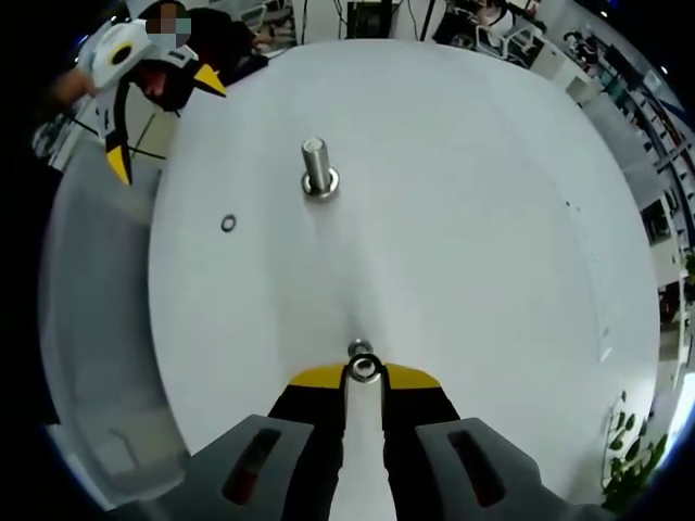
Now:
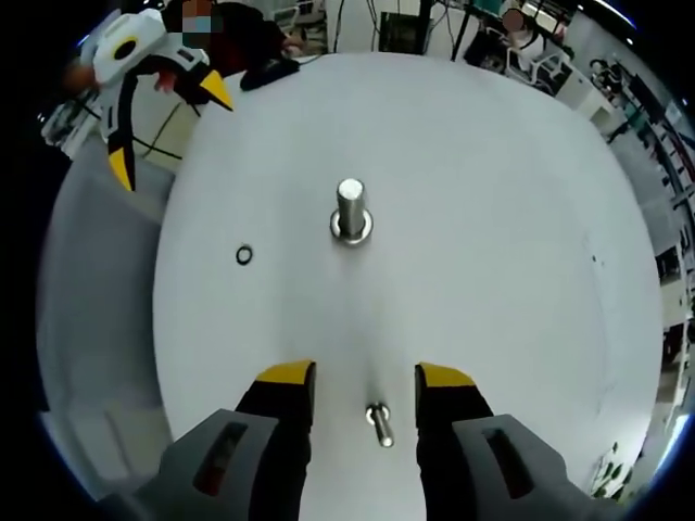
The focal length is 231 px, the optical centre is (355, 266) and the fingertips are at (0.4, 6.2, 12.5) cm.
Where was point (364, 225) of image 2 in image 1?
[331, 179]
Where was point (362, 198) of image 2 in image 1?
[324, 152]
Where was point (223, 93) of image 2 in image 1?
[216, 82]
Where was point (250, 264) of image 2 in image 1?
[234, 231]
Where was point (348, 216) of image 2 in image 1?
[314, 171]
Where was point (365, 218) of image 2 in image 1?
[331, 173]
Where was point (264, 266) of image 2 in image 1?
[247, 230]
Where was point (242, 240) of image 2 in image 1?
[226, 210]
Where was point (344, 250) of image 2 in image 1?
[316, 205]
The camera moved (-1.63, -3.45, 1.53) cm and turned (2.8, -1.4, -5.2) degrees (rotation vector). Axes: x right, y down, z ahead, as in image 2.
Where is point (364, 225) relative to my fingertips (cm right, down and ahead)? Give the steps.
In image 1: (331, 179)
Lens distortion: too large to triangulate
Depth by eye ≈ 18.8 cm
Right of the camera = (x − centre x) × depth / focal length = (364 − 355) × 18.8 / 231 = 0.7 cm
Down from the camera = (y − centre y) × depth / focal length = (225 − 266) × 18.8 / 231 = -3.3 cm
From the fingertips = (right, down, depth) − fingertips = (0.7, -3.3, 18.8) − (0.4, 6.2, 12.5) = (0.3, -9.5, 6.3) cm
Between the fingers? no
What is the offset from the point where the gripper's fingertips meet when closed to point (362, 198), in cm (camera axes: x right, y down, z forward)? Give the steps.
In image 1: (324, 152)
Lens distortion: too large to triangulate
Depth by eye ≈ 14.3 cm
Right of the camera ≈ 0.4 cm
Down from the camera ≈ -4.4 cm
From the fingertips = (right, down, depth) − fingertips = (0.4, -4.4, 14.3) − (0.4, 6.2, 12.5) = (0.0, -10.6, 1.8) cm
Between the fingers? no
